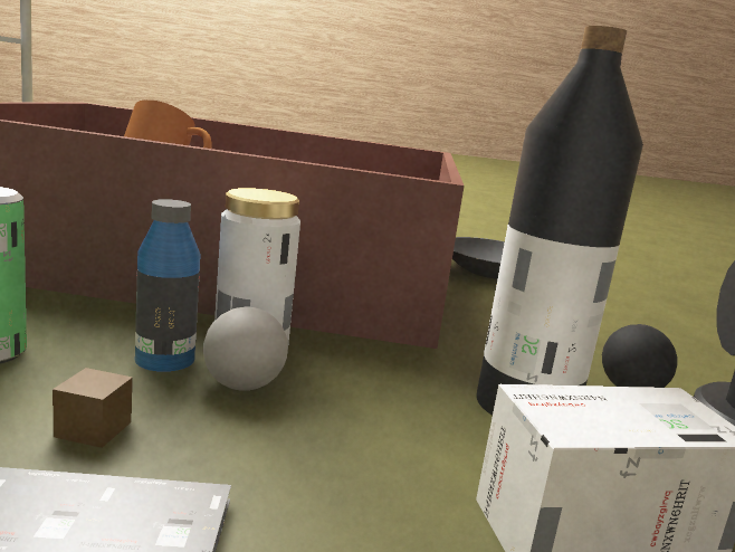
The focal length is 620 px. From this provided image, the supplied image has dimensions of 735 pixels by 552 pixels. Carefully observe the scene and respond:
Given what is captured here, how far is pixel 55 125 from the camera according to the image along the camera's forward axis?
932mm

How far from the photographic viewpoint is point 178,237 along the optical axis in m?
0.501

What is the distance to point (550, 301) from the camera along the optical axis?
1.552 feet

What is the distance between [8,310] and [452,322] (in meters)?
0.447

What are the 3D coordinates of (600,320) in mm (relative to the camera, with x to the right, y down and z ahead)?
(186, 35, 494)

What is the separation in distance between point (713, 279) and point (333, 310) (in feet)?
2.688

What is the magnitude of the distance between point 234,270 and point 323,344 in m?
0.135

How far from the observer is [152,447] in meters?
0.418

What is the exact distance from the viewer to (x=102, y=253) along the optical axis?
0.650 m

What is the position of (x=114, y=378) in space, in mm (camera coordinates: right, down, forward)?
(-172, 70, 430)

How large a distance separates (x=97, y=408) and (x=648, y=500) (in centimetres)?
33.3

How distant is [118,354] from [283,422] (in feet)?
0.571

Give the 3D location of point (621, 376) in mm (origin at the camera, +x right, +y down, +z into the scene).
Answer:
(235, 92, 572)

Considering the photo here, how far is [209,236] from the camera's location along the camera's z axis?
2.081 ft

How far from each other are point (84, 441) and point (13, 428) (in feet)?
0.167

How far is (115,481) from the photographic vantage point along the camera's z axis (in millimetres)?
364

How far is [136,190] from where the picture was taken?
629 millimetres

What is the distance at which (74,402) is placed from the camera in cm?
40.6
